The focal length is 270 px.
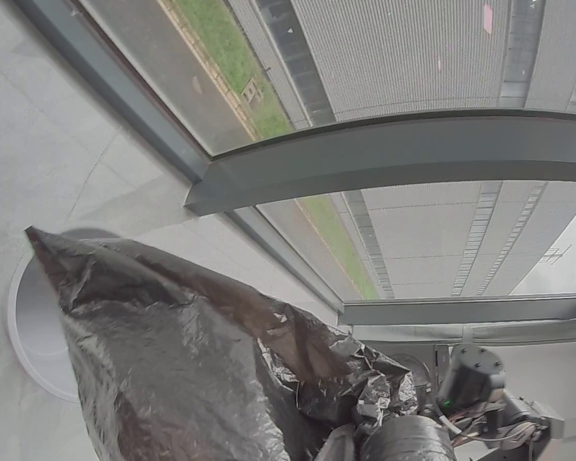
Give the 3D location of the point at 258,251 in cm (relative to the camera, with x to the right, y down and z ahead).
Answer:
(-11.3, 7.9, 104.9)

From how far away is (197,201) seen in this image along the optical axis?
0.721 meters

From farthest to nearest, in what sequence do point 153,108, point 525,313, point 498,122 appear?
1. point 525,313
2. point 153,108
3. point 498,122

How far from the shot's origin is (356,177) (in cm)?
56.2

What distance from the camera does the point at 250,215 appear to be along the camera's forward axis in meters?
0.937

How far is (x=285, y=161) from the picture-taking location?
2.073 ft

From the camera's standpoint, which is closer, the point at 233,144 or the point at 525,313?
the point at 233,144

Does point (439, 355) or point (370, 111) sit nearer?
point (370, 111)

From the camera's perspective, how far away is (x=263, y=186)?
0.637 m

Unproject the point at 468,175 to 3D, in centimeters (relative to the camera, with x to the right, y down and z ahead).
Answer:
(36.0, -13.2, 47.4)

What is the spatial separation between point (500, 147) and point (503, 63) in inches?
6.81

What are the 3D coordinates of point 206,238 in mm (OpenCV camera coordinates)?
(-243, 19, 811)

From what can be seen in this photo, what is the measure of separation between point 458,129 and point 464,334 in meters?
1.598

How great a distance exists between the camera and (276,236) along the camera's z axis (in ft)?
3.519

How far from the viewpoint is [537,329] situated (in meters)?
1.078

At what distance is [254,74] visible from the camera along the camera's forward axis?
1.782 feet

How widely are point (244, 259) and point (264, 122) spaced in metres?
0.488

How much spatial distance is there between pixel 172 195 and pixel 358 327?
1.532m

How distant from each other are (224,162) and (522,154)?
70.4cm

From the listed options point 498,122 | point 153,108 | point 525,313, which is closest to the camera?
point 498,122

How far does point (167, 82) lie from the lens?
1.914 feet

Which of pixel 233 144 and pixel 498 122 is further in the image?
pixel 233 144

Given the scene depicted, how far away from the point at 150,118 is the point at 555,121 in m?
0.912
